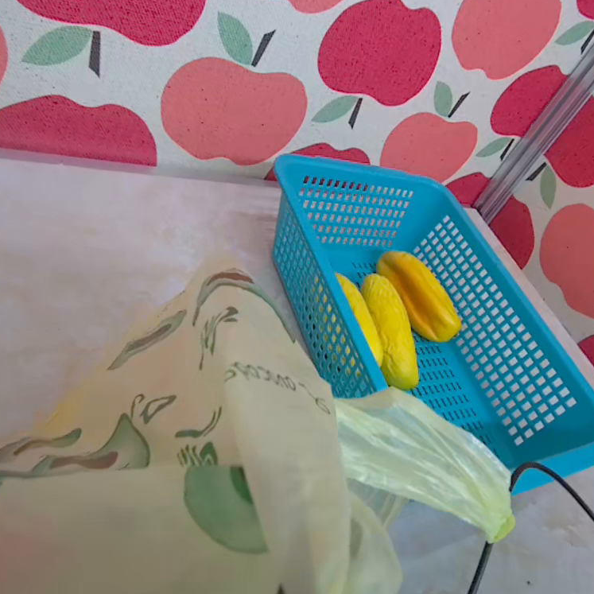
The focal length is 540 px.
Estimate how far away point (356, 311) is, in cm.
51.5
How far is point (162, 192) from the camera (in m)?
0.59
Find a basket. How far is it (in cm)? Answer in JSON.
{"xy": [505, 386], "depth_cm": 57.5}
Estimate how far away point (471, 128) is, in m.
0.85
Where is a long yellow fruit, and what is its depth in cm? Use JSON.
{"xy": [430, 309], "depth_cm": 59.8}
